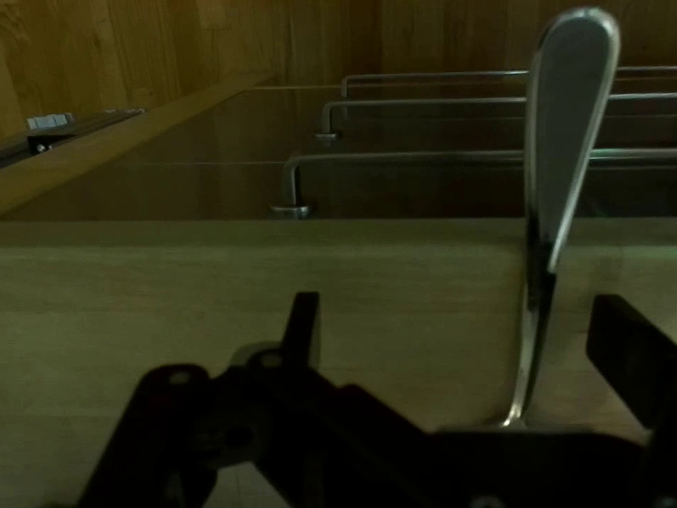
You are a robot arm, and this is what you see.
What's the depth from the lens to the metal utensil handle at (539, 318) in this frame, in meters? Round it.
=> 0.15 meters
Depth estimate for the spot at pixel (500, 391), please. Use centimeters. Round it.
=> 17 centimeters
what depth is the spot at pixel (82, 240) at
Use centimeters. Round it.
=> 17 centimeters
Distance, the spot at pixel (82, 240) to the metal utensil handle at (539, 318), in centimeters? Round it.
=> 14 centimeters
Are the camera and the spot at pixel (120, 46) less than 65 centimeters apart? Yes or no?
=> No
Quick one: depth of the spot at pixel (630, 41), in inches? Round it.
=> 37 inches
